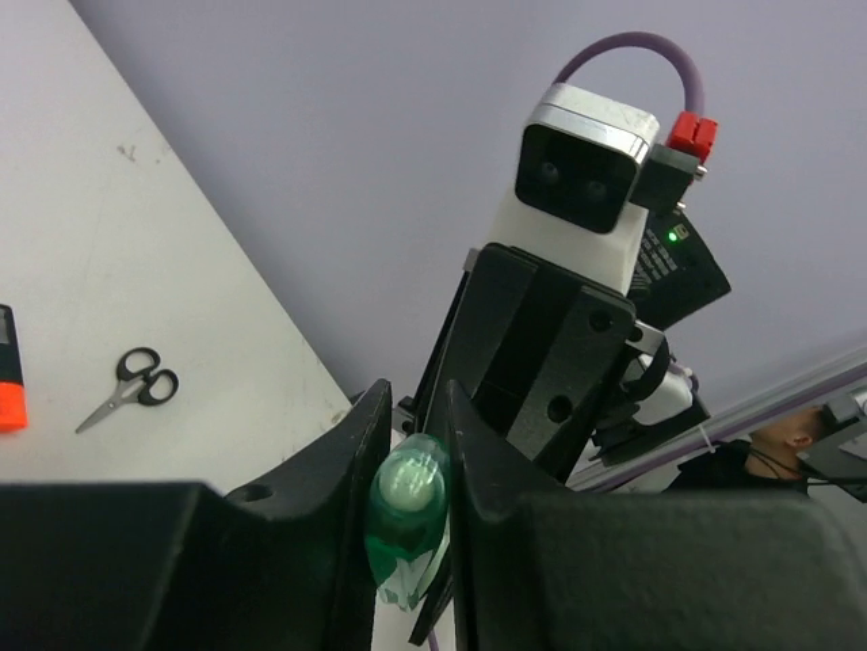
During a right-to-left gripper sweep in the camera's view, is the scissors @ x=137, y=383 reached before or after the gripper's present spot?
After
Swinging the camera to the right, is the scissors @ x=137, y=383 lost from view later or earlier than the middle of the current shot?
Earlier
